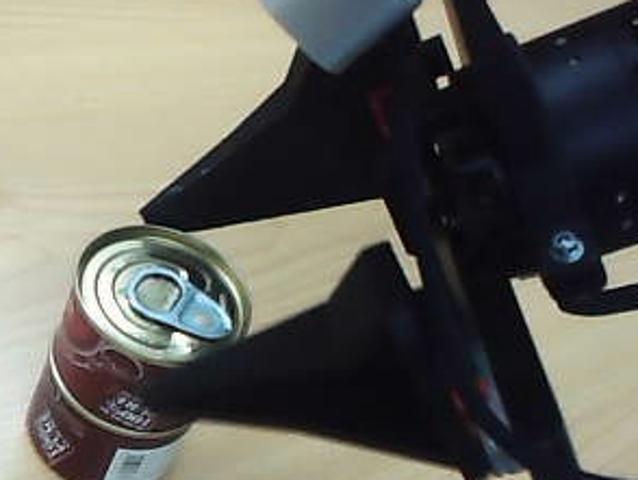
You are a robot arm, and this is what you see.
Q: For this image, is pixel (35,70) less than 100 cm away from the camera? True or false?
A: true
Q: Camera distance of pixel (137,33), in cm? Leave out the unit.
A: 53.6
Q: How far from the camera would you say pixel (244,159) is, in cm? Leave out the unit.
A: 29.9
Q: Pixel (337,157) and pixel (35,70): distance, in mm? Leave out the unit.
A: 232
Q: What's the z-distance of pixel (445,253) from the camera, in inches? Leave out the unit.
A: 8.9
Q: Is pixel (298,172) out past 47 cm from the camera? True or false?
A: false
